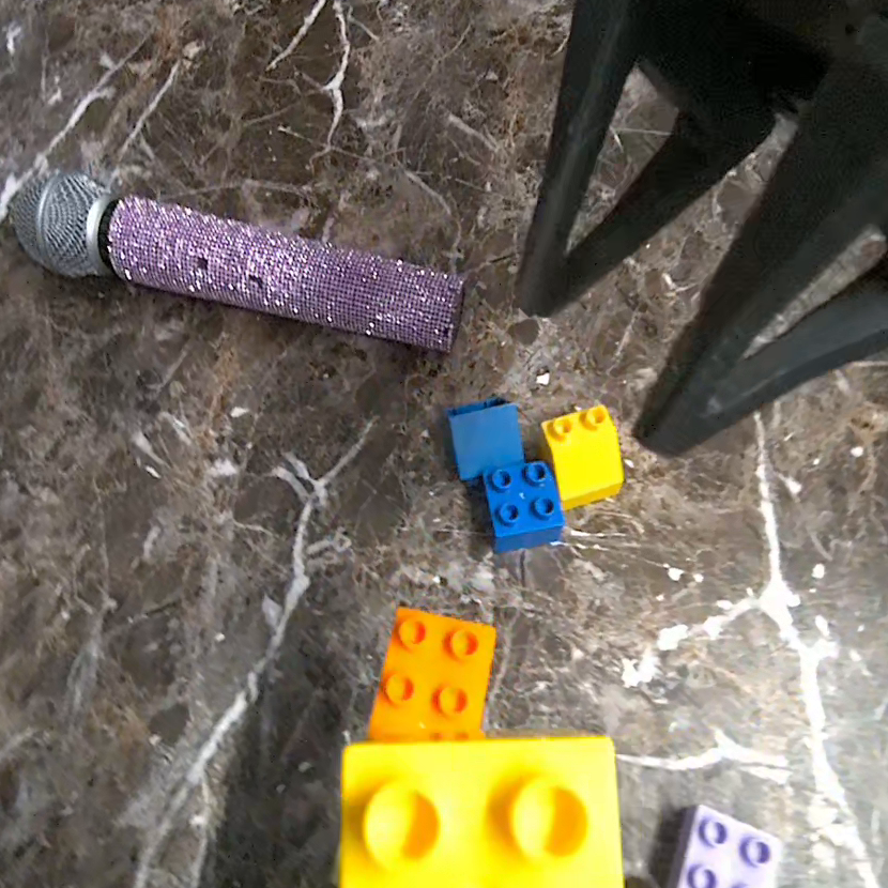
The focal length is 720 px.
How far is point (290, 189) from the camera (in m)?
0.433
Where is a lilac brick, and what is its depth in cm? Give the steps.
Position in the image: (724, 873)
Opposite edges: (679, 846), (774, 887)
Span in the image = sqrt((774 - 679)^2 + (887 - 846)^2) = 103 px
True span: about 3.6 cm
Distance = focal length * true span / span in the image = 720 * 3.6 / 103 = 25.2 cm
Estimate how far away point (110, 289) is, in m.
0.402
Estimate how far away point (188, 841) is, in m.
0.287
